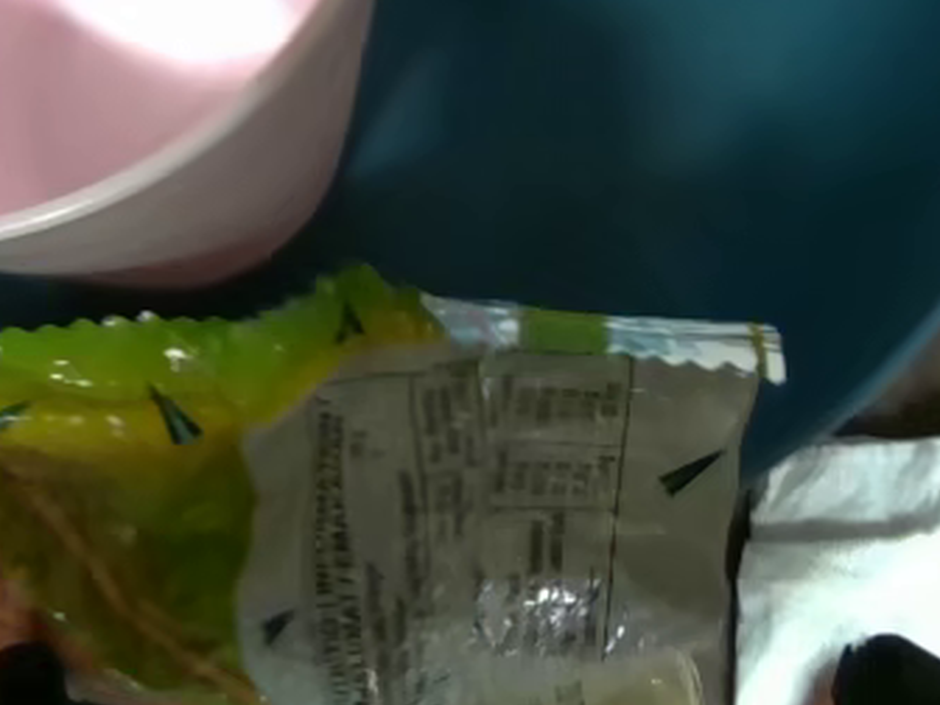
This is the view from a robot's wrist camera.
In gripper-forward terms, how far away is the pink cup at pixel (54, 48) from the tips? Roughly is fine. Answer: 9 cm
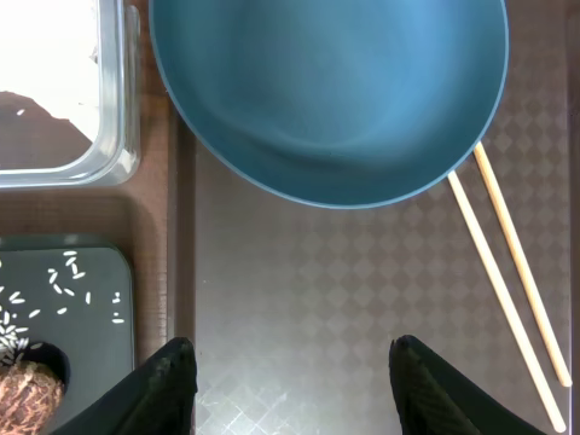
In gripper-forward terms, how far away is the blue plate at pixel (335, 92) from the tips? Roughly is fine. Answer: 20 cm
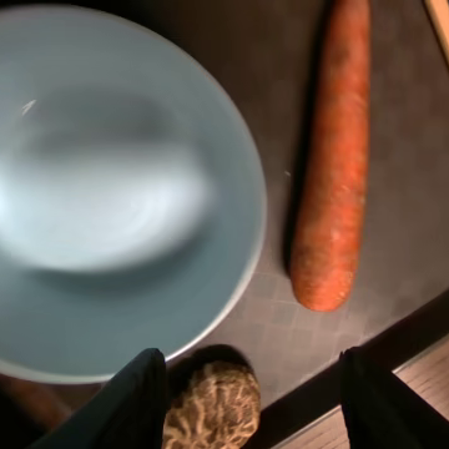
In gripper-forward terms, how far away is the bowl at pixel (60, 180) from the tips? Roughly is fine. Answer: 9 cm
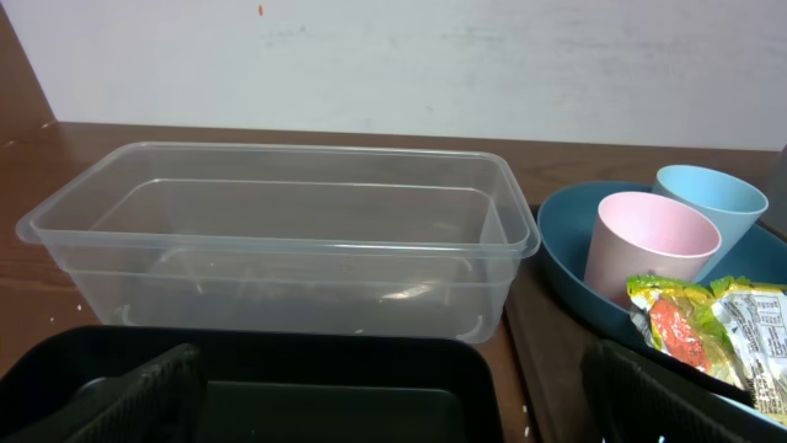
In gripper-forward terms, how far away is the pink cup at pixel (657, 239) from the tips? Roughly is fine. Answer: 19 cm
